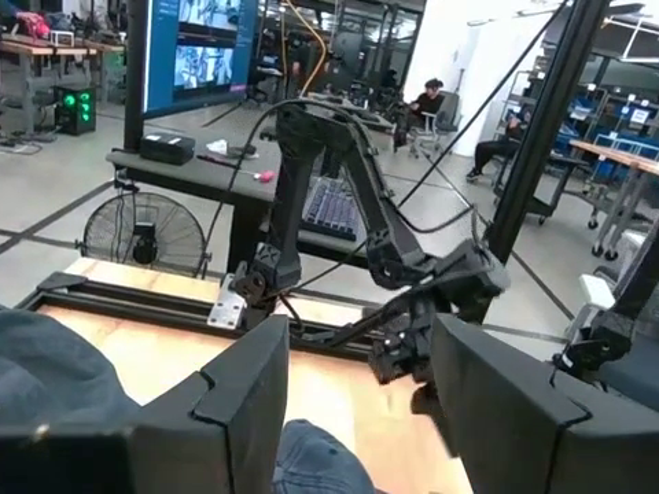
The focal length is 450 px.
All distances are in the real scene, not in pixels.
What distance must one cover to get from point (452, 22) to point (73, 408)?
6026mm

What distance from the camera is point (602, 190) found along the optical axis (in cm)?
493.3

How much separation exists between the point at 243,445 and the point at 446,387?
4.8 cm

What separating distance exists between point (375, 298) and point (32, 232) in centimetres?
213.4

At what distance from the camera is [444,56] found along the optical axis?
18.098 feet

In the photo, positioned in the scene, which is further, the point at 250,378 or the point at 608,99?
the point at 608,99

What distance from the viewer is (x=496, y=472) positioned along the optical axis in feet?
0.249

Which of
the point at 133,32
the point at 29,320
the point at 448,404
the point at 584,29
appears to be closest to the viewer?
the point at 448,404

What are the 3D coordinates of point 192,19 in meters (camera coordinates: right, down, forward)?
(-0.346, -0.574, 1.112)

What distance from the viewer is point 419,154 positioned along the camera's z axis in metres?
5.411

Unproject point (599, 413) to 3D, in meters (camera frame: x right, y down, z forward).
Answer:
(0.037, 0.023, 0.061)

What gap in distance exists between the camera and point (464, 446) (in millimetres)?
88

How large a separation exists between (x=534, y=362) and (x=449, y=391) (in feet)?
0.075

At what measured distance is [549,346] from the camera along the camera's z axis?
2.713 metres

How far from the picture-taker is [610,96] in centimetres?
491.5

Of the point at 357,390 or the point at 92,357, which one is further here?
the point at 357,390

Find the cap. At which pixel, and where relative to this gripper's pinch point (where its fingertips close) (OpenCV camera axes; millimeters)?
(320, 460), offset (-17, 214, 373)

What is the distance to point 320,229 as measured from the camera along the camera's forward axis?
1.125m
